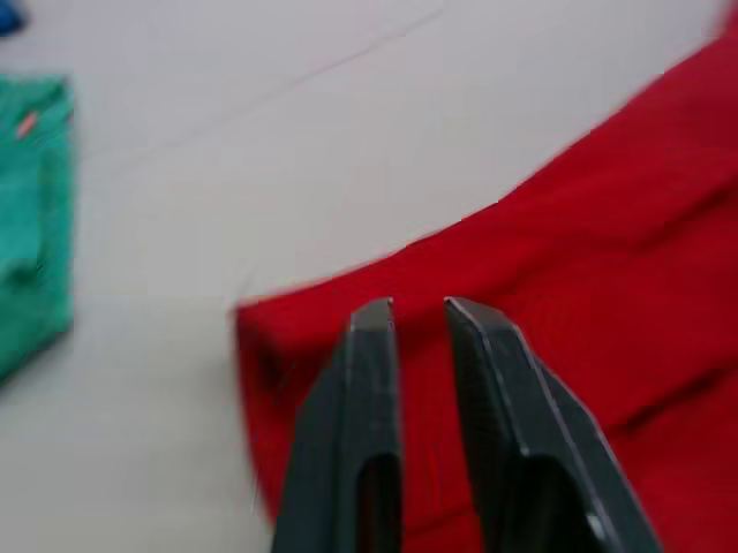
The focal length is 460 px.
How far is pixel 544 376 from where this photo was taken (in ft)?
0.22

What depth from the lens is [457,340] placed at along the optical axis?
0.09m

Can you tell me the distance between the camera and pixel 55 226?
0.21m

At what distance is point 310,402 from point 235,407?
0.274 feet

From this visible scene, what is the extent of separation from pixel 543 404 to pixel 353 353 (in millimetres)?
28

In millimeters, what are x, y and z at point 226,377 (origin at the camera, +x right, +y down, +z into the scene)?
(-46, 33, 146)

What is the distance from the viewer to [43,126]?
26.4 cm

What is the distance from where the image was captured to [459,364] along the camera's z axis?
0.08 m

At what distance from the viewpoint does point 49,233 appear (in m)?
0.20

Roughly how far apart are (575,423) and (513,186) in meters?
0.14

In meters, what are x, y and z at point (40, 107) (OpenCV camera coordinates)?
(-0.200, -0.102, 0.273)

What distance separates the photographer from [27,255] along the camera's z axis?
192 mm

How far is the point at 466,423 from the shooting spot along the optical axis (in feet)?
0.26

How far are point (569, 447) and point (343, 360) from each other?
3.3 centimetres

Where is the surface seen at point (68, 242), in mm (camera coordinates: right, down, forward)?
(-137, -15, 204)

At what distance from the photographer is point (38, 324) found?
161 mm
